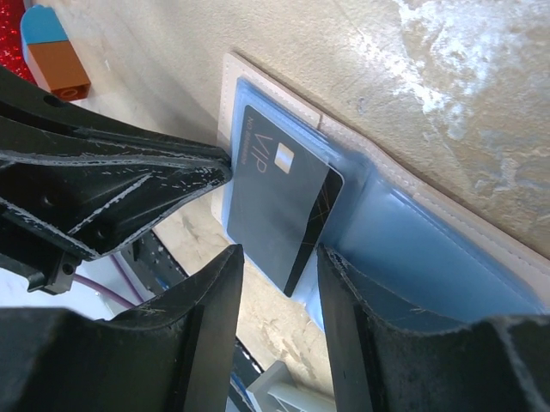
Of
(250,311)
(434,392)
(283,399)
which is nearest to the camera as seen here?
(434,392)

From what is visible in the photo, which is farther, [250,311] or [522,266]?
[250,311]

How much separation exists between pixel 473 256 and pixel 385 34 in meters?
0.073

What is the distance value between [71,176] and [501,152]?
0.531ft

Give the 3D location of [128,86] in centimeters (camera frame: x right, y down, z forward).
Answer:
(-10.8, -8.8, 23.5)

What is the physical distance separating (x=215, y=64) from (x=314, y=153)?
7.1 centimetres

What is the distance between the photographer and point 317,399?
0.209m

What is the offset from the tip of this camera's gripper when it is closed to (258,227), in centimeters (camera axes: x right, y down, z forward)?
(-1.1, -1.0, 2.4)

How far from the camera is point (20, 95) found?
0.447 ft

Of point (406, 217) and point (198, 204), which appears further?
point (198, 204)

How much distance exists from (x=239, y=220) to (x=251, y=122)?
0.193 ft

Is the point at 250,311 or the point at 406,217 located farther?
the point at 250,311

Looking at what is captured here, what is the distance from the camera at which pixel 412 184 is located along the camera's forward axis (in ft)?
0.367

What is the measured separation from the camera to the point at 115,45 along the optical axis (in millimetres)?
224

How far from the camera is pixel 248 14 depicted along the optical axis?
131mm

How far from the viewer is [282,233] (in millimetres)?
161

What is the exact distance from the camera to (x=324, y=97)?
0.123 meters

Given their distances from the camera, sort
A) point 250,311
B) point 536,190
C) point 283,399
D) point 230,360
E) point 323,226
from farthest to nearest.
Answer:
1. point 250,311
2. point 283,399
3. point 323,226
4. point 230,360
5. point 536,190

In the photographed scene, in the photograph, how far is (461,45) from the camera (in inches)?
3.38

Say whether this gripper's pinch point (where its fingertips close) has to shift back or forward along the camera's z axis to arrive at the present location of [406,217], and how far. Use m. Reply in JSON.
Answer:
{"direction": "back", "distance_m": 0.034}

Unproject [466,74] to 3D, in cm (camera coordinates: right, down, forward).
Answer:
(4.8, -3.6, 8.8)

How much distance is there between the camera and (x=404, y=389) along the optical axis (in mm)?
53

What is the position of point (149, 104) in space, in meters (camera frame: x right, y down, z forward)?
(-0.088, -0.071, 0.224)

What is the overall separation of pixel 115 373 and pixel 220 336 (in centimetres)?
5.4

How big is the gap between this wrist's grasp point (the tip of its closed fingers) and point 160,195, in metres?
0.066

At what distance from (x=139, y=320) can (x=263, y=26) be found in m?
0.114

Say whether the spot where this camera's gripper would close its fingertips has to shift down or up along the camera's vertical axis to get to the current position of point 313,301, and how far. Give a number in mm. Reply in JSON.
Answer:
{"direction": "down", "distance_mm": 29}
